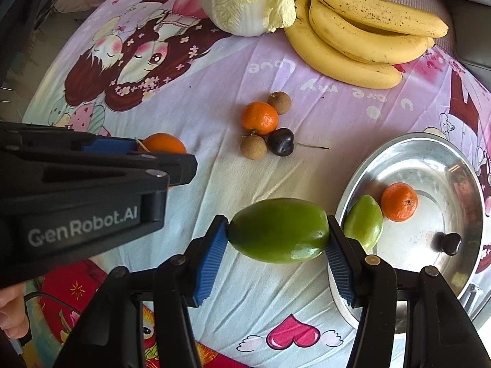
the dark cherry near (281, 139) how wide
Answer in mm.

25

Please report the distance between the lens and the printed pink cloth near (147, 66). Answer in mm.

239

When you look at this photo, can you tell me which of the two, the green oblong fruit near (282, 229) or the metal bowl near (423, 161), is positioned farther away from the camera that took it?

metal bowl

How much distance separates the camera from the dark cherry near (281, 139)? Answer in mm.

201

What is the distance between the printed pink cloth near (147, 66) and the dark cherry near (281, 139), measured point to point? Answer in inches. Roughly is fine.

9

